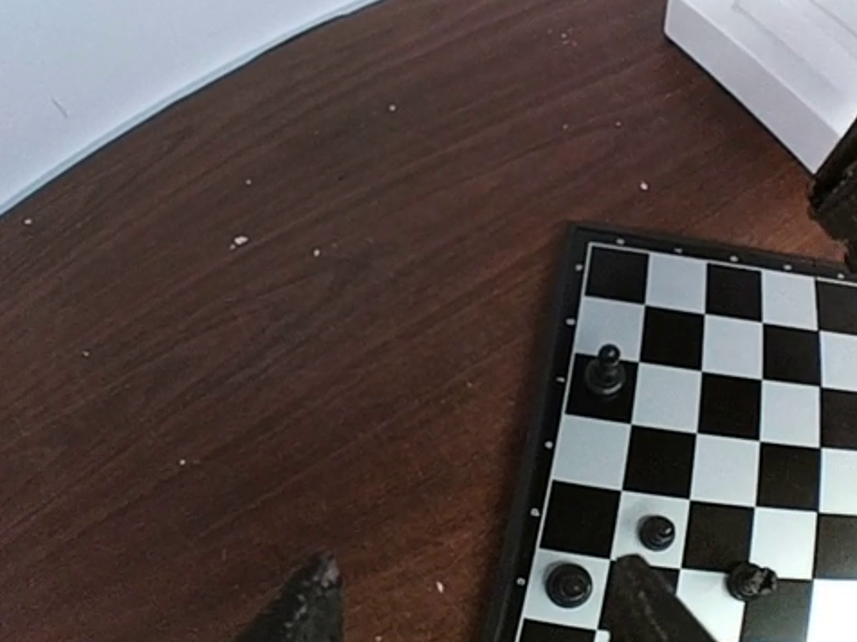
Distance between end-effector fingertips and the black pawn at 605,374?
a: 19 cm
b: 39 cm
a

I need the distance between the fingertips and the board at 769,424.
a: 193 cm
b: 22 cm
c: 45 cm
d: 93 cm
b

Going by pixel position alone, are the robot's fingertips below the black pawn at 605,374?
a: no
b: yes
b

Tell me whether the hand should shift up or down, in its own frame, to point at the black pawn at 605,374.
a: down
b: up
a

